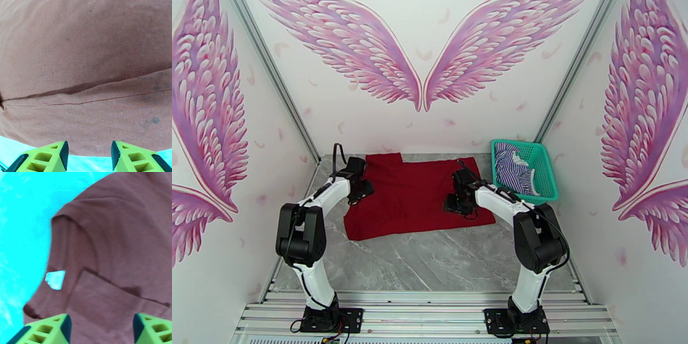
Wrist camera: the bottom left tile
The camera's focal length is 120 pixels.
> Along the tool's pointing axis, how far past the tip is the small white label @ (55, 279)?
The small white label @ (55, 279) is 7 centimetres ahead.
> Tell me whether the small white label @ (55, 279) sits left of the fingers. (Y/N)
Y
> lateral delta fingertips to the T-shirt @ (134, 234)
I'd say 5 centimetres to the right.
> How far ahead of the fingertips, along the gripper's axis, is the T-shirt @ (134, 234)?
12 centimetres more.
